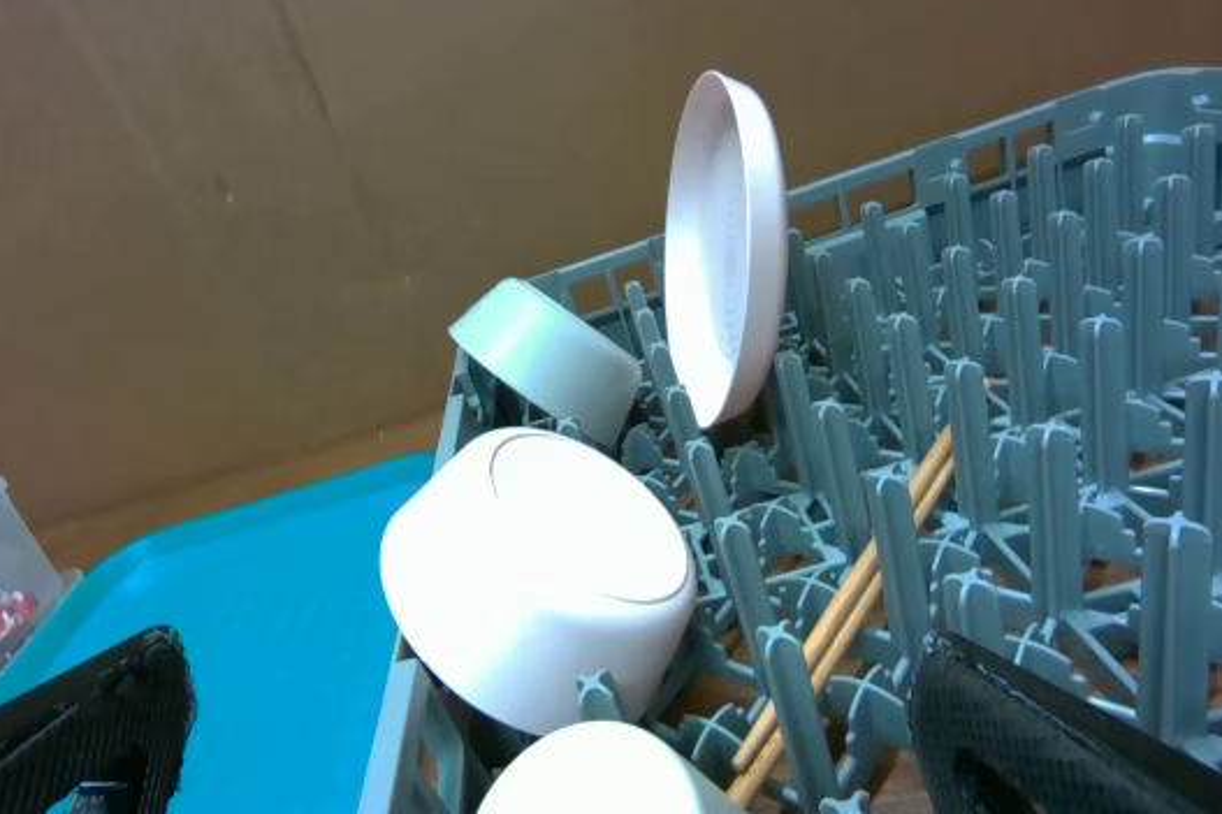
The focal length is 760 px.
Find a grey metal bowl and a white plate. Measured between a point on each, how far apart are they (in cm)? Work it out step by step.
Grey metal bowl: at (543, 358), depth ≈ 39.3 cm
White plate: at (724, 244), depth ≈ 43.9 cm
Gap in the image plane ≈ 12.6 cm
Depth gap = 43.9 - 39.3 = 4.6 cm
Straight-line distance = √(gap in the image plane² + depth gap²) = √(12.6² + 4.6²) = 13.4 cm
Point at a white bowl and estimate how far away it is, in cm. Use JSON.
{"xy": [536, 585], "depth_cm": 23.2}
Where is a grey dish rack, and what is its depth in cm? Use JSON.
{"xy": [1111, 349], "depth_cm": 28.9}
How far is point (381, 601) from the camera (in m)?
0.435
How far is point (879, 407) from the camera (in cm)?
40.9
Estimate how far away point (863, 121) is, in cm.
54.4
